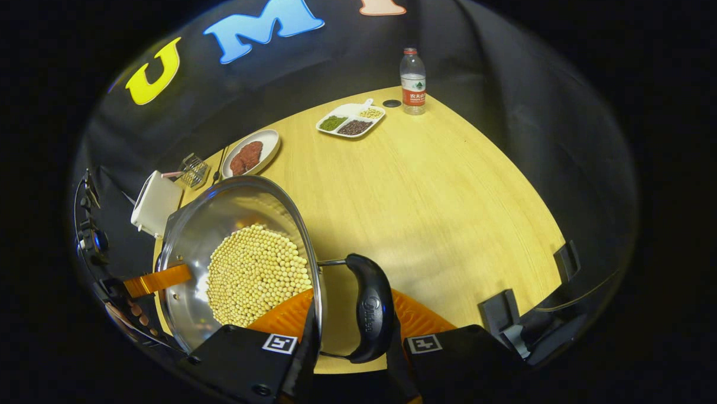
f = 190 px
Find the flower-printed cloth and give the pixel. There isn't a flower-printed cloth in this view.
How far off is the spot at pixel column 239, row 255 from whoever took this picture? The z-distance from the camera to the spot at pixel column 239, row 255 is 20 centimeters.
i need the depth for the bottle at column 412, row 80 The estimated depth of the bottle at column 412, row 80 from the camera is 35 centimeters.
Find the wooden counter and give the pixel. column 433, row 187
